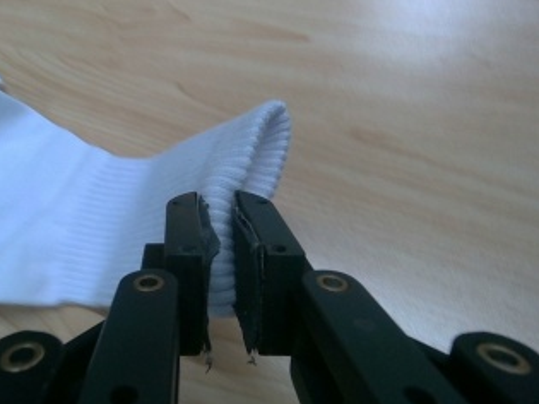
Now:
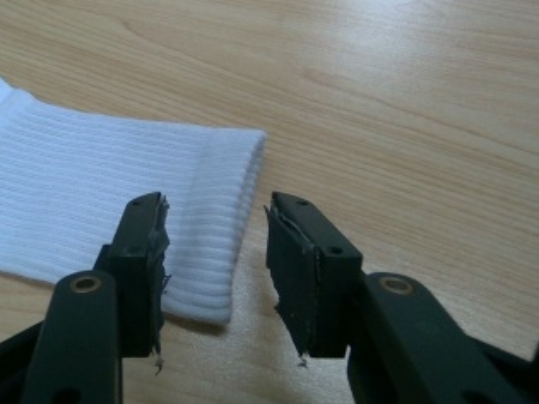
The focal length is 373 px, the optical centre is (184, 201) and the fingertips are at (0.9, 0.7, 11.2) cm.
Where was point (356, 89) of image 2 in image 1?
[403, 148]
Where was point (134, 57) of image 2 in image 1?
[191, 120]
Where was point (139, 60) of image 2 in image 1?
[196, 123]
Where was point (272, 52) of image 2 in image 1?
[320, 111]
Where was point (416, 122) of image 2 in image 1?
[461, 181]
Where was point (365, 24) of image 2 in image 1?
[408, 81]
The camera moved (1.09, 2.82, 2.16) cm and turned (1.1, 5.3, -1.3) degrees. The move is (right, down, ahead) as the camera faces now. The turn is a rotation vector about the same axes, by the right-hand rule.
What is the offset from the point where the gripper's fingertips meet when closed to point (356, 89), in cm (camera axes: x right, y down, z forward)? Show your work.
Match in image 1: (403, 148)
Lens distortion: small
Without the rotation = (403, 148) rotated by (-1.1, -5.3, 1.3) degrees = (359, 162)
Shift in y = 162 - 89 = 73 px
Pixels from centre = 162 - 201 = -39 px
Depth = (focal length * move down - pixels from centre * move ahead) / shift = (373 * 2.82 - (-39) * 2.16) / 73 = (1051.86 - (-84.24)) / 73 = 1136.1 / 73 = 15.6 cm
Right of the camera = (x - centre x) * depth / focal length = (356 - 184) * 15.6 / 373 = 7.2 cm
Down from the camera = (y - centre y) * depth / focal length = (89 - 201) * 15.6 / 373 = -4.7 cm
Offset = (right, down, depth) - fingertips = (7.2, -4.7, 15.6) - (0.9, 0.7, 11.2) = (6.3, -5.4, 4.4) cm
Would closing now pinch that exact spot? no
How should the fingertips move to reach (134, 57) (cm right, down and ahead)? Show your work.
Match in image 1: (191, 120)
Lens distortion: small
Without the rotation = (191, 120) rotated by (-1.1, -5.3, 1.3) degrees = (158, 127)
Shift in y = 127 - 57 = 70 px
Pixels from centre = 127 - 201 = -74 px
Depth = (focal length * move down - pixels from centre * move ahead) / shift = (373 * 2.82 - (-74) * 2.16) / 70 = (1051.86 - (-159.84)) / 70 = 1211.7 / 70 = 17.3 cm
Right of the camera = (x - centre x) * depth / focal length = (134 - 184) * 17.3 / 373 = -2.3 cm
Down from the camera = (y - centre y) * depth / focal length = (57 - 201) * 17.3 / 373 = -6.7 cm
Offset = (right, down, depth) - fingertips = (-2.3, -6.7, 17.3) - (0.9, 0.7, 11.2) = (-3.2, -7.4, 6.1) cm
Would closing now pinch that exact spot? no
